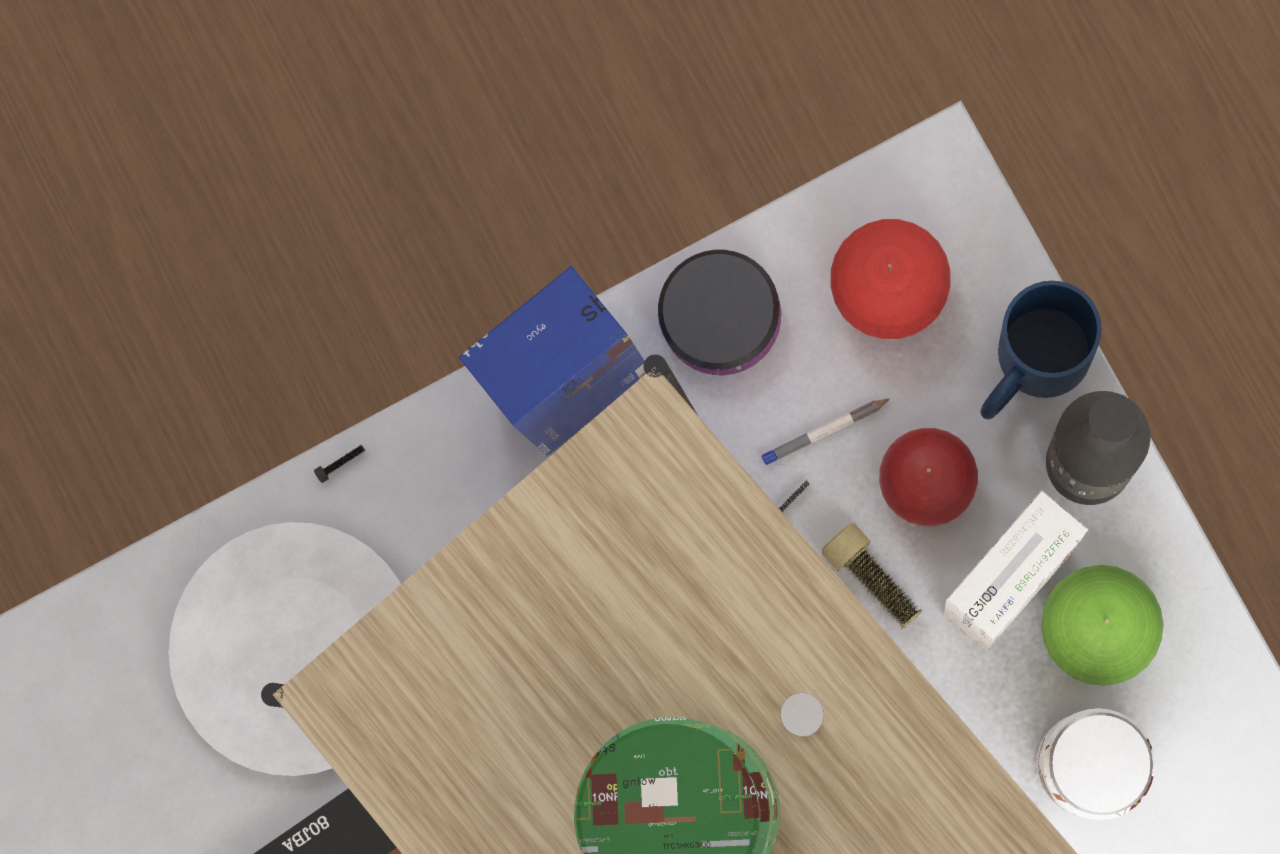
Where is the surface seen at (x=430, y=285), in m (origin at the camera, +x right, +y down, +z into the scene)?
(-0.216, -0.146, 2.771)

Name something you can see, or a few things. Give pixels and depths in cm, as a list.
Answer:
- box (1013,570): 168.1 cm

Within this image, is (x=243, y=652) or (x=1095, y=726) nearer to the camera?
(x=1095, y=726)

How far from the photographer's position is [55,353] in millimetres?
2802

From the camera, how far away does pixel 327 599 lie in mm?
1899

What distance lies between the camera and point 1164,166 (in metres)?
2.710

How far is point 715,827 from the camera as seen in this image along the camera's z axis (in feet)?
3.495

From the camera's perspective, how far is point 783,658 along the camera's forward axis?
1.187 meters

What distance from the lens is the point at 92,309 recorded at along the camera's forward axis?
110.41 inches

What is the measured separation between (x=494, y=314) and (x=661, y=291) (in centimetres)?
90.0

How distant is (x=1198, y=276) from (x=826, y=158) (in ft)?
1.290

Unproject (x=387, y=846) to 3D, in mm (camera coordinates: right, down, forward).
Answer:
(-174, 290, 1855)

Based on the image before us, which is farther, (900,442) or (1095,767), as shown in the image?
(900,442)

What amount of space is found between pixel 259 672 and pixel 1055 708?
557mm

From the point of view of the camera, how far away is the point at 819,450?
1.881 metres

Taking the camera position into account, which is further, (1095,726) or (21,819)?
(21,819)

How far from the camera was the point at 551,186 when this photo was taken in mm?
2772

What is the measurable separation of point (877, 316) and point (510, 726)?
0.698 m
